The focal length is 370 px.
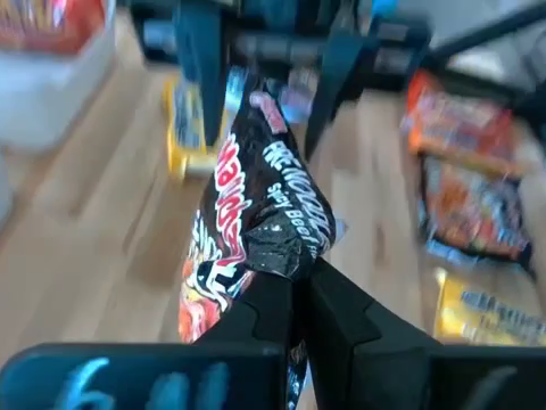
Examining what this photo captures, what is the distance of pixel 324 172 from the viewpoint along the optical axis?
1.335ft

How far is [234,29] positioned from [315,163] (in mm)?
206

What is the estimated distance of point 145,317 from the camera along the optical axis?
27.3 cm

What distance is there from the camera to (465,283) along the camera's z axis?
1.097 ft

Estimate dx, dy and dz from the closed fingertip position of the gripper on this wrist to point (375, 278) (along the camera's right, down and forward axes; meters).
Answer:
(0.087, 0.048, 0.232)

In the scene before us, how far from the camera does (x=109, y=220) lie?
313mm

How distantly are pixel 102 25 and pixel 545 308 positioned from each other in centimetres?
53.7

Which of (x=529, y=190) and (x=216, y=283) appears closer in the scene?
(x=216, y=283)

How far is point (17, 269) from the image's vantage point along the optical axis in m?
0.271

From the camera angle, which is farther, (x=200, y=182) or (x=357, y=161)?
(x=357, y=161)

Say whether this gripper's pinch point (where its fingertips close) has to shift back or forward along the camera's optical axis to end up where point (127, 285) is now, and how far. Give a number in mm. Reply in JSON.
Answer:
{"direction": "forward", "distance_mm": 175}

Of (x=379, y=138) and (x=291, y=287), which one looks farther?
(x=379, y=138)

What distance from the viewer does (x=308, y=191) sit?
0.340 feet

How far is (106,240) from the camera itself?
302 mm

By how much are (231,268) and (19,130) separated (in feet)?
0.948

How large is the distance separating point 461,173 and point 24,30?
48.3 cm

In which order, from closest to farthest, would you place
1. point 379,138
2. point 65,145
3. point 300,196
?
point 300,196
point 65,145
point 379,138

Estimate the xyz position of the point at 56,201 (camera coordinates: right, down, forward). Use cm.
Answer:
(-18.7, -0.3, 31.2)

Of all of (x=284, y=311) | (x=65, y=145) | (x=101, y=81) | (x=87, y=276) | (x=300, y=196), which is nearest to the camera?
(x=284, y=311)

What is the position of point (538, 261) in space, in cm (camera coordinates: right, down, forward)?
(29.0, 6.1, 40.5)

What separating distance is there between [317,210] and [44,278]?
258mm

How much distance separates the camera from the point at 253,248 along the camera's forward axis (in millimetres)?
96

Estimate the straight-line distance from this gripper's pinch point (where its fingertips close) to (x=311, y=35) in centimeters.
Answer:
17.3

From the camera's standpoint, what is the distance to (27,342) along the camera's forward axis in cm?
24.5

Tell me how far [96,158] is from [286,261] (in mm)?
316

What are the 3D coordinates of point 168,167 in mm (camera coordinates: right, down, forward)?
(-103, -36, 361)

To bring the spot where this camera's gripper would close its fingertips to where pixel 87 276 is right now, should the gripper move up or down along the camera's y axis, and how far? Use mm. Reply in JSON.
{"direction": "down", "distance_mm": 35}
